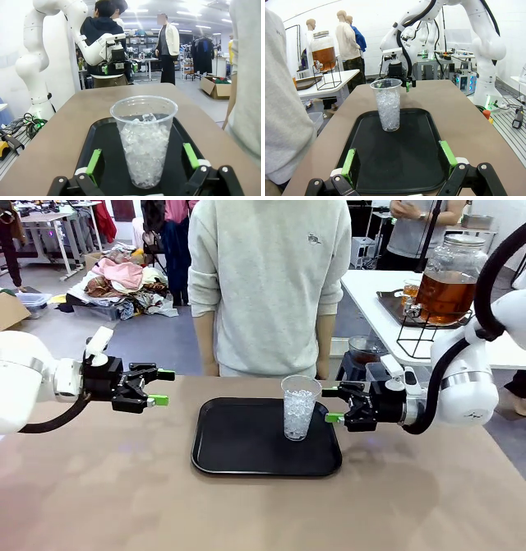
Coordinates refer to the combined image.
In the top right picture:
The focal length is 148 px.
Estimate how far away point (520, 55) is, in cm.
195.7
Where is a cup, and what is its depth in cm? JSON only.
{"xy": [387, 104], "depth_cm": 40.8}
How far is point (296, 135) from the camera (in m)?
0.398
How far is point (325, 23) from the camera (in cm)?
341.1
